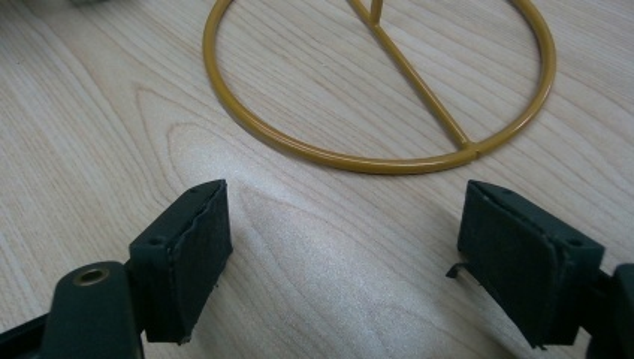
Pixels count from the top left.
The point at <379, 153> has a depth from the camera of 12.2 centimetres.
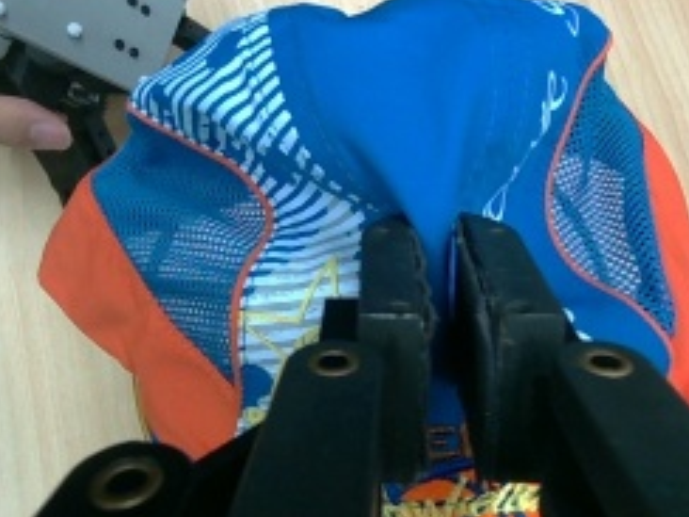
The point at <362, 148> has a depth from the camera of 11.4 centimetres.
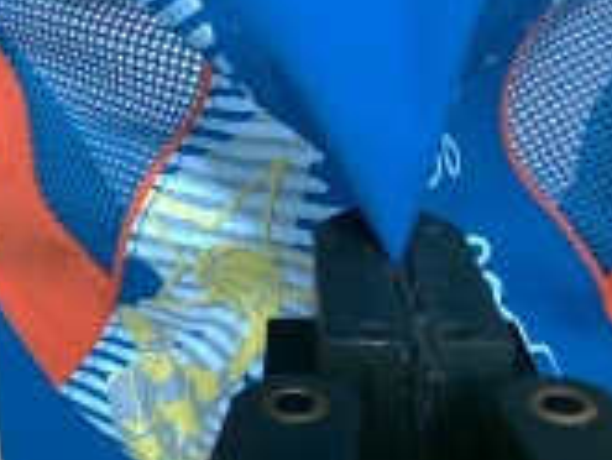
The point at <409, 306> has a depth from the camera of 9.1 centimetres.
